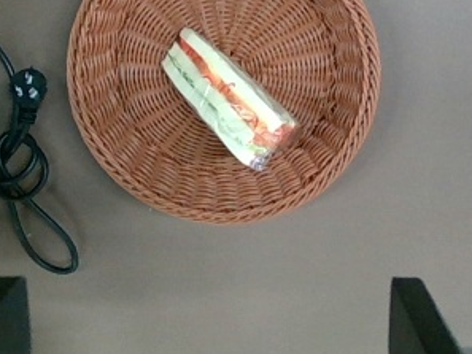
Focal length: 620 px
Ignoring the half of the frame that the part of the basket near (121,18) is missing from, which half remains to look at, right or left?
left

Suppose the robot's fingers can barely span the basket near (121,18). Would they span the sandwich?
yes

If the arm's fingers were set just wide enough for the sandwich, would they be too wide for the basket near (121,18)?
no

